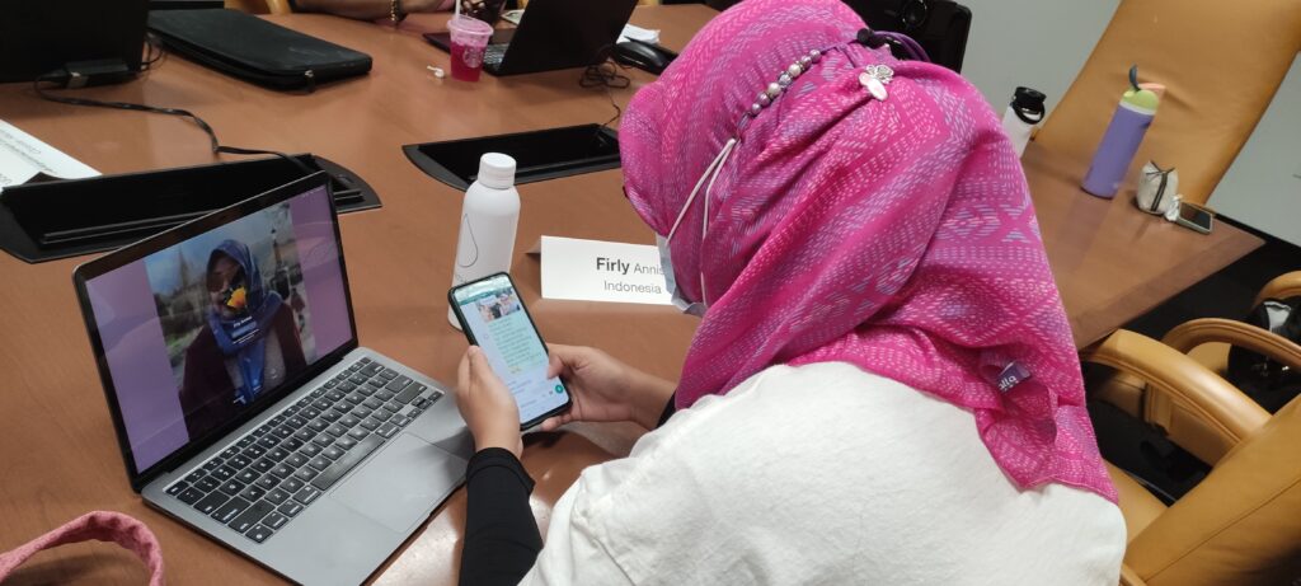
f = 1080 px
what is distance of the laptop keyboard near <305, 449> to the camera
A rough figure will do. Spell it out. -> three feet
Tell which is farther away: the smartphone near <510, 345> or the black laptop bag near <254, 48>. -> the black laptop bag
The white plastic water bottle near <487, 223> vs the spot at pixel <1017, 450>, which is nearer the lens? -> the spot at pixel <1017, 450>
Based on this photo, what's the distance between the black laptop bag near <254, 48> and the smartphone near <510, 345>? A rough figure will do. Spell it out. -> three feet
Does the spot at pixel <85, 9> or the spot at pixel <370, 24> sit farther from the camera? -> the spot at pixel <370, 24>
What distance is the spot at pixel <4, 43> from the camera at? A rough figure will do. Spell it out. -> five feet
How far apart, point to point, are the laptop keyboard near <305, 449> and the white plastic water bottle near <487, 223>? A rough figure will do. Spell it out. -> one foot
